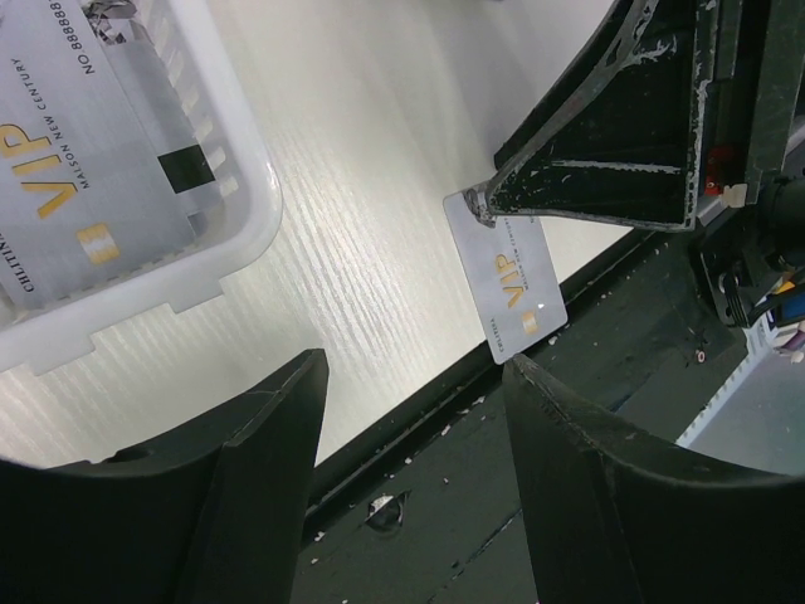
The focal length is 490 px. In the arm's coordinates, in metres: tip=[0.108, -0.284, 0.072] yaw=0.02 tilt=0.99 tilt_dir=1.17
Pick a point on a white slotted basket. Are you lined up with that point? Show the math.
White slotted basket: pixel (48, 339)
Spot straight below the gripper: (336, 349)
Offset right in the picture ≈ -0.093 m
Offset up in the picture ≈ 0.011 m
Picture right, in the arm's axes = (cos(yaw), sin(yaw)) = (cos(0.02), sin(0.02)) = (1.000, 0.020)
Picture up, in the arm's axes = (-sin(yaw), cos(yaw)) = (-0.020, 1.000)
Move = offset right × picture right + offset up × picture up = -0.093 × (1.000, 0.020) + 0.011 × (-0.020, 1.000) = (-0.093, 0.009) m
New position = tip + move = (0.108, -0.284) + (-0.093, 0.009) = (0.015, -0.275) m
Length of the move = √((-0.093)² + 0.009²) = 0.093 m
Lined up (within 0.02 m)? 0.093 ≥ 0.02, so no
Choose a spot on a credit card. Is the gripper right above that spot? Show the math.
Credit card: pixel (507, 263)
Spot straight below the gripper: (336, 349)
Offset right in the picture ≈ 0.090 m
Offset up in the picture ≈ 0.038 m
Picture right, in the arm's axes = (cos(yaw), sin(yaw)) = (cos(0.02), sin(0.02)) = (1.000, 0.020)
Picture up, in the arm's axes = (-sin(yaw), cos(yaw)) = (-0.020, 1.000)
Move = offset right × picture right + offset up × picture up = 0.090 × (1.000, 0.020) + 0.038 × (-0.020, 1.000) = (0.089, 0.040) m
New position = tip + move = (0.108, -0.284) + (0.089, 0.040) = (0.197, -0.244) m
Length of the move = √(0.089² + 0.040²) = 0.098 m
Lined up (within 0.02 m)? 0.098 ≥ 0.02, so no
